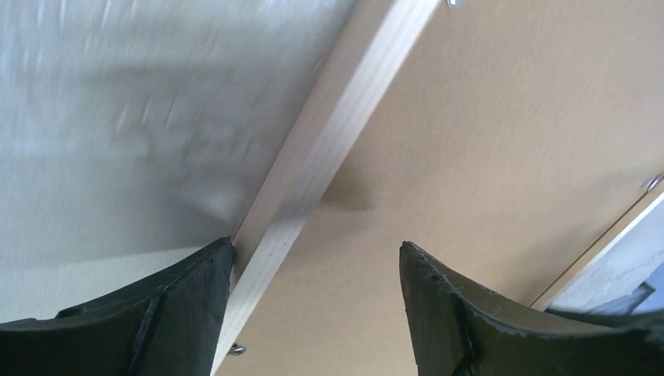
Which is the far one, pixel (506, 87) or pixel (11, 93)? Pixel (506, 87)
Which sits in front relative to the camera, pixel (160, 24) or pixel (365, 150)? Pixel (160, 24)
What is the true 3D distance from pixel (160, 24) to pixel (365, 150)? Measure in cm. About 8.7cm
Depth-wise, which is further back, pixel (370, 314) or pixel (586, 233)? Pixel (586, 233)
